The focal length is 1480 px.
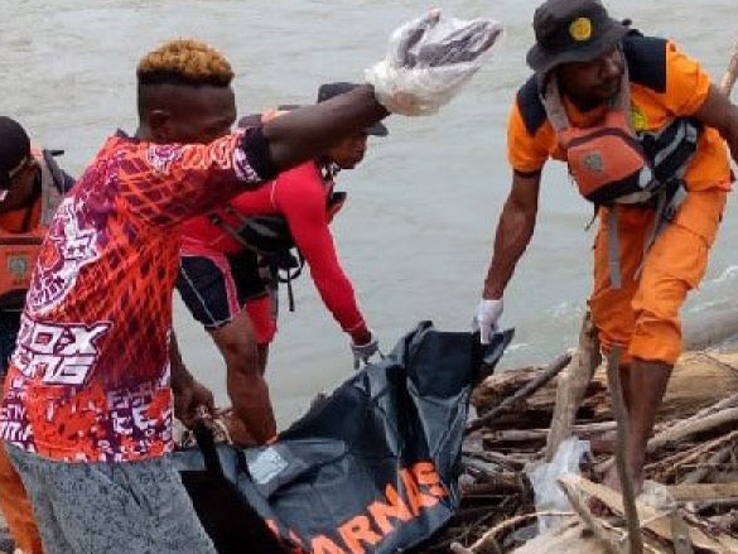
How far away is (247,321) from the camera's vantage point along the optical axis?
5.43 meters

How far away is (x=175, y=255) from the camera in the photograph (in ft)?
10.3

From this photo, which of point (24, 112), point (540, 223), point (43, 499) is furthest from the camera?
point (24, 112)

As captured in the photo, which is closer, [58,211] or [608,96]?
[58,211]

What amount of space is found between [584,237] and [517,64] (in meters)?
4.13

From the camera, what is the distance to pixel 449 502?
4.47 metres

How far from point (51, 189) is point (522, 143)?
1.61 metres

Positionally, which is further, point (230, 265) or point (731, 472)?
point (230, 265)

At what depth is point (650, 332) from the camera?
473 cm

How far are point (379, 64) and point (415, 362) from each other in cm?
204

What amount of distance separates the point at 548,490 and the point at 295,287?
5.62 meters

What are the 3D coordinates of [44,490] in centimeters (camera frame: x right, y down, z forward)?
(-71, 47, 323)

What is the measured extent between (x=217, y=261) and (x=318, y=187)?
473 mm

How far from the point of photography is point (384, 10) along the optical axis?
16.3 metres

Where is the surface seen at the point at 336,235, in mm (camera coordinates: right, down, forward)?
(-242, -306, 10844)

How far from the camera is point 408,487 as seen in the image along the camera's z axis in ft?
14.6

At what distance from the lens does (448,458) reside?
4.53 m

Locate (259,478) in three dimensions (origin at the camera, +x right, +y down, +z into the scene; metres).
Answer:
(-0.32, 0.58, 4.26)

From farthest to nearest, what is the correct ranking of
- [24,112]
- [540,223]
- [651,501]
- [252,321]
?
[24,112] > [540,223] > [252,321] > [651,501]

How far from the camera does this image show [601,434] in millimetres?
4871

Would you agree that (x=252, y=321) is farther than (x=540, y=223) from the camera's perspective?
No

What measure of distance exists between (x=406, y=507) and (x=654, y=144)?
4.79ft

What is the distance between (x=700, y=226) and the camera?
4953 mm
